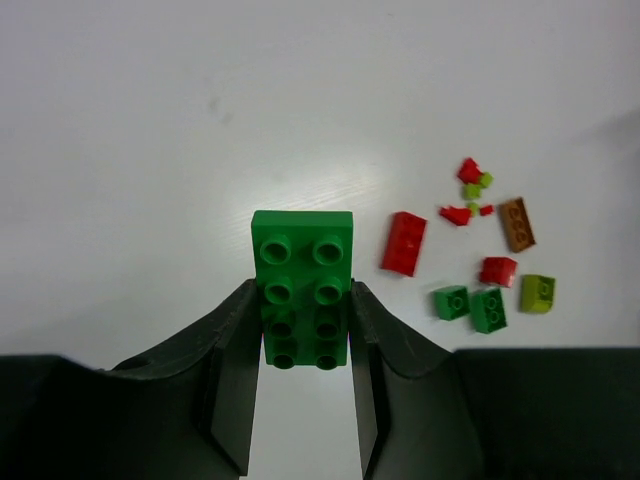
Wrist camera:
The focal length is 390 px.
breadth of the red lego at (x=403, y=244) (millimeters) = 35
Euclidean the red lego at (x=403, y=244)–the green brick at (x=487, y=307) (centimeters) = 13.1
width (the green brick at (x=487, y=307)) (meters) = 0.039
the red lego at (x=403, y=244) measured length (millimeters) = 62
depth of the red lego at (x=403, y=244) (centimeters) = 40.6
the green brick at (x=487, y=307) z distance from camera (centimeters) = 44.2
